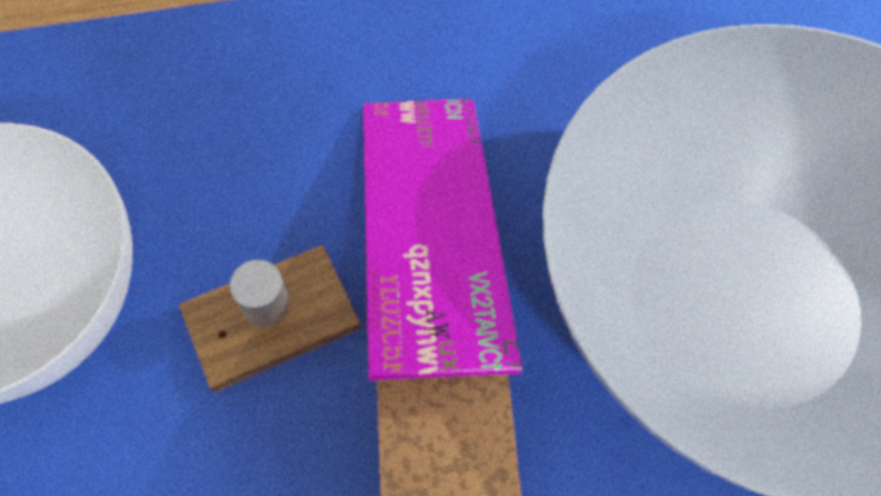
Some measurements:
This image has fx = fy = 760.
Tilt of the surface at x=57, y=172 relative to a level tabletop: 65 degrees
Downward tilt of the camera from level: 64 degrees
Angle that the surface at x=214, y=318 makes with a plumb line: 90 degrees
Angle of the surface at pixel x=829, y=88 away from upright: 34 degrees
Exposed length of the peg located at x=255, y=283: 0.029 m
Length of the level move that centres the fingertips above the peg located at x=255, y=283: 0.160 m
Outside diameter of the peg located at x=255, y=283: 0.025 m
